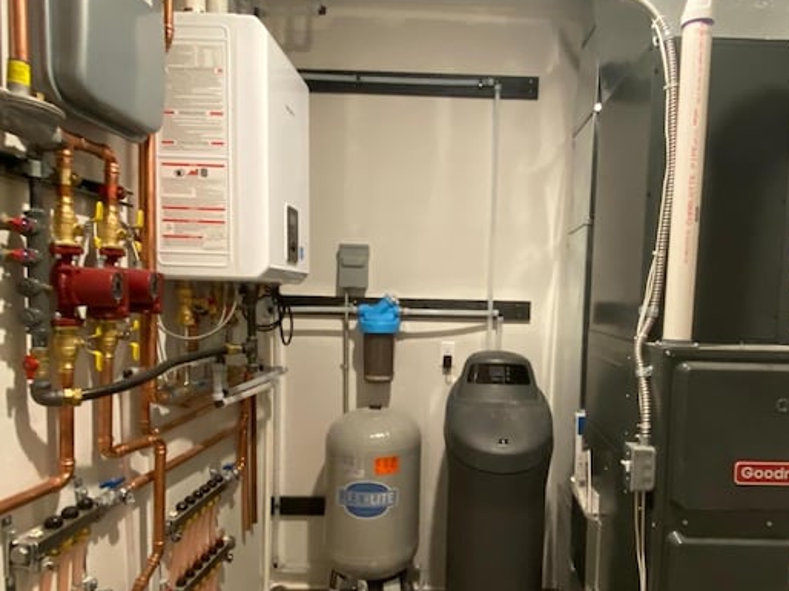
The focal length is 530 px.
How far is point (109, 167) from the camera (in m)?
1.22
